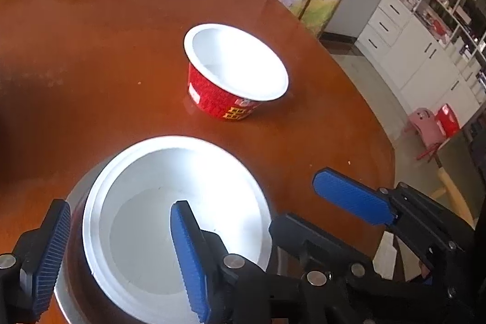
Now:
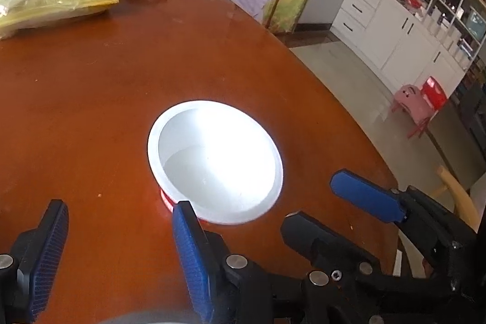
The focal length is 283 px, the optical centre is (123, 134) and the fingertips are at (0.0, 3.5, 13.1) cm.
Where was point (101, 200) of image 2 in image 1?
[140, 87]
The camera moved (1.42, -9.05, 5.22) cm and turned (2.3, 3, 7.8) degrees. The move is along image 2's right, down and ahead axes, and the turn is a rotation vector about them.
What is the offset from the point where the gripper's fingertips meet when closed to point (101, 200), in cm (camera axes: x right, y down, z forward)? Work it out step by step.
Same point in image 1: (140, 87)
Lens distortion: small
With the camera's turn undone = (140, 87) rotated by (-2.3, -3, -7.8) degrees = (119, 98)
Parallax in y = 98 - 200 = -102 px
Pixels from centre = 98 - 134 = -36 px
Depth = (focal length * move down - pixels from centre * move ahead) / parallax = (283 * (-9.05) - (-36) * 5.22) / (-102) = (-2561.15 - (-187.92)) / (-102) = -2373.23 / (-102) = 23.3 cm
Right of the camera ≈ -1.9 cm
Down from the camera ≈ 5.6 cm
From the fingertips = (right, down, depth) - fingertips = (-1.9, 5.6, 23.3) - (0.0, 3.5, 13.1) = (-1.9, 2.1, 10.2) cm
If I closed now, would that point be between the fingertips? no
